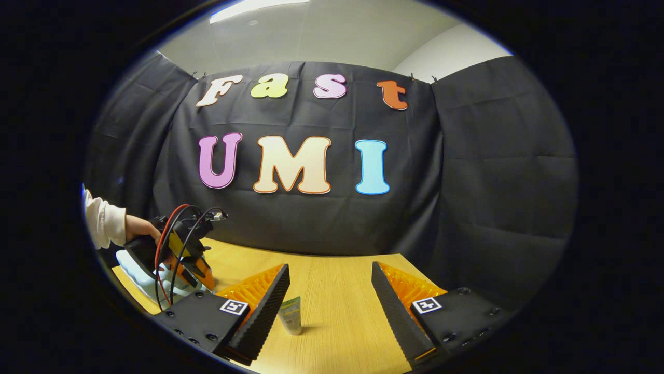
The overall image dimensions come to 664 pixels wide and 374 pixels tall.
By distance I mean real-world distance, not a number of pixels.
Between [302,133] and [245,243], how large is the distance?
0.703m

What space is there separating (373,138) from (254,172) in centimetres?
62.5

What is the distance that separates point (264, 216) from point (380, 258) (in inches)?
24.65

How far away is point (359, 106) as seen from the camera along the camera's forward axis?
2.708ft

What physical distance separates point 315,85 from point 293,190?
2.370ft

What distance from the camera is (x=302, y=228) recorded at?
760 millimetres

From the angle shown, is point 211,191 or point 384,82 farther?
point 384,82

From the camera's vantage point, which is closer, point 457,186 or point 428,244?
point 457,186

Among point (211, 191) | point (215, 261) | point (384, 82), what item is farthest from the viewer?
point (384, 82)

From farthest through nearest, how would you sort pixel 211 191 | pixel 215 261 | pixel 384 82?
pixel 384 82, pixel 211 191, pixel 215 261

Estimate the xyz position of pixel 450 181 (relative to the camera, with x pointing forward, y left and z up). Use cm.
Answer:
(82.0, -69.7, 7.6)

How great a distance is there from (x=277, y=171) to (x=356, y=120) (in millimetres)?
507

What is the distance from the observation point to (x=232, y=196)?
0.708 metres

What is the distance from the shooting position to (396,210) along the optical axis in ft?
2.691

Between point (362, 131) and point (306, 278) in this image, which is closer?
point (306, 278)

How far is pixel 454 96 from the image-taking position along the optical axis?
2.356ft

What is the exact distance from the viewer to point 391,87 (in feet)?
2.816

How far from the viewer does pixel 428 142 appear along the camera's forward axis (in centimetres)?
85.8

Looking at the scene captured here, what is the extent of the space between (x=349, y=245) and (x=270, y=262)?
395 millimetres

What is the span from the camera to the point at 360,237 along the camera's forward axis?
31.57 inches

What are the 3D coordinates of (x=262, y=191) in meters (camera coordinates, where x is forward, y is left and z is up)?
(0.725, 0.325, 0.002)

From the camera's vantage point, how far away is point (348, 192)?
789 mm

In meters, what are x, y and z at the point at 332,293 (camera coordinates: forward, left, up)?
(0.479, 0.004, -0.392)
